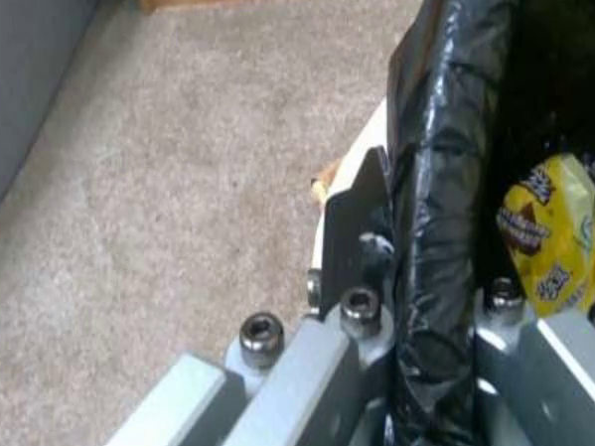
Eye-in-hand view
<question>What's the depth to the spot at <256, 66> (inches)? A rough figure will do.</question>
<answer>~25in.</answer>
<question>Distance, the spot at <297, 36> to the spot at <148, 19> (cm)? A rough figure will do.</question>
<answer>~26cm.</answer>
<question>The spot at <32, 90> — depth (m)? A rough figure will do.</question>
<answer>~0.64m.</answer>
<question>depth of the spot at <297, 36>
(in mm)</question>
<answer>~657mm.</answer>
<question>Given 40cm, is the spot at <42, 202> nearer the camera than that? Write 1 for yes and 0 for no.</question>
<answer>0</answer>
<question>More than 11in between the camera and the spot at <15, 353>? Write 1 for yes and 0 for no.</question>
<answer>1</answer>
